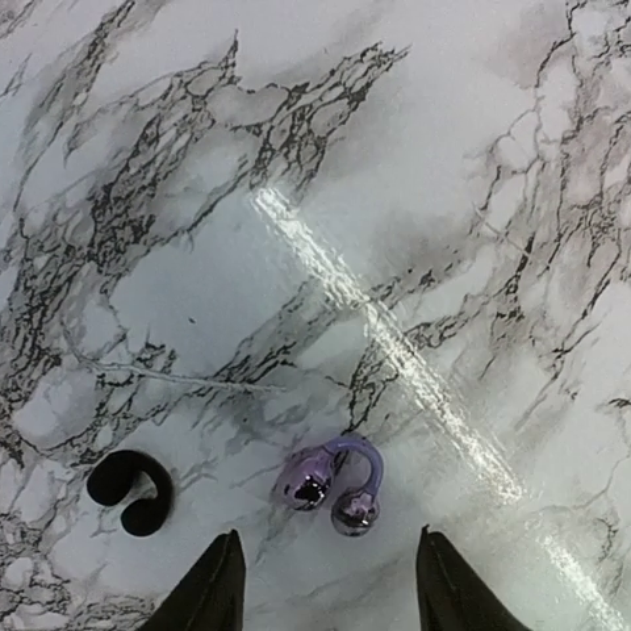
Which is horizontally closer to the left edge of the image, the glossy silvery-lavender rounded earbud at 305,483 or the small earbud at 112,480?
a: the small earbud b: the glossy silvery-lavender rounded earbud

a

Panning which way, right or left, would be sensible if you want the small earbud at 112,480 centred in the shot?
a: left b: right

a

